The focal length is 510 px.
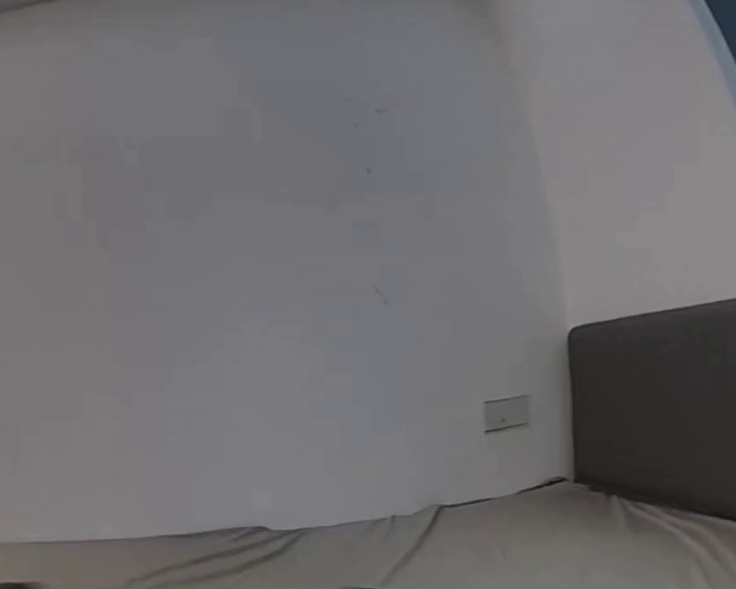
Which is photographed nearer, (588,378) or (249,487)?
(249,487)

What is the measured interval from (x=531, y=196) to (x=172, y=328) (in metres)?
1.29

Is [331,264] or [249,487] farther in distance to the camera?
[331,264]

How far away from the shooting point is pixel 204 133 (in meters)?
1.46

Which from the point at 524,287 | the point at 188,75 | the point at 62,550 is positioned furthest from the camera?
the point at 524,287

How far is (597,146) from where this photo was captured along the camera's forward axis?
4.977 ft

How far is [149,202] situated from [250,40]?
0.68 m

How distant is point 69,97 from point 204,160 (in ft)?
1.64

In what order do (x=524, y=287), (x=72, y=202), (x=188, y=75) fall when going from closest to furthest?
(x=72, y=202), (x=188, y=75), (x=524, y=287)

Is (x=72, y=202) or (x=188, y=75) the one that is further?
(x=188, y=75)

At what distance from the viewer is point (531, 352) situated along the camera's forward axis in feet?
5.46

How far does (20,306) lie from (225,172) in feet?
2.39

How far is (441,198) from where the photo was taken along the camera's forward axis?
5.431 ft

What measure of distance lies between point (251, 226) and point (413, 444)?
80.3cm

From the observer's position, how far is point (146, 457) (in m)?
1.24

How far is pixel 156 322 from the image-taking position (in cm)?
131.4

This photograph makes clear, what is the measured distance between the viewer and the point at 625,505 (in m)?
1.29

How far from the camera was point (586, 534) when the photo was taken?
110.6 cm

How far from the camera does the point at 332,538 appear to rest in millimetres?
1220

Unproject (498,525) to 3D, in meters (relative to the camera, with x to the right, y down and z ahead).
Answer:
(0.378, 0.584, 1.253)

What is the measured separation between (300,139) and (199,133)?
30.9cm

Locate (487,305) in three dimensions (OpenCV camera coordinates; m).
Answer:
(0.388, 0.027, 1.638)

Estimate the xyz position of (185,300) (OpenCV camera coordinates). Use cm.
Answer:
(-50.5, 1.2, 135.0)
